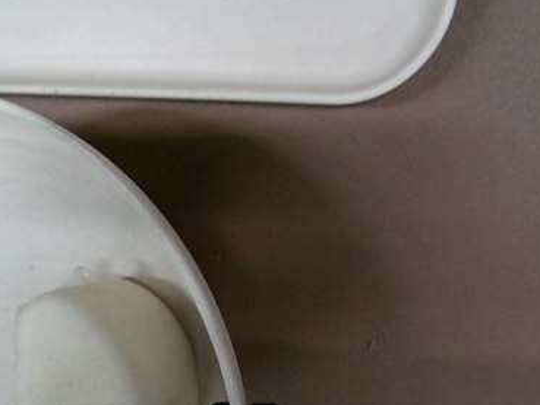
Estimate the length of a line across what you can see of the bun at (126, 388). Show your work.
Real size ≈ 5.3 cm
Edges: (15, 388), (198, 388)
Size in pixels = 198 - 15 = 183 px
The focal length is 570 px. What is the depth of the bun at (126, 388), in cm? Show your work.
Depth = focal length * real size / size in pixels = 570 * 5.3 / 183 = 16.5 cm
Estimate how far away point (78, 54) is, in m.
0.21
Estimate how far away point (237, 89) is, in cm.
19.3
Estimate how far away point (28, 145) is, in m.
0.17
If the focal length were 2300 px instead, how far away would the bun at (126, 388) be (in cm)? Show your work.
Depth = focal length * real size / size in pixels = 2300 * 5.3 / 183 = 66.6 cm
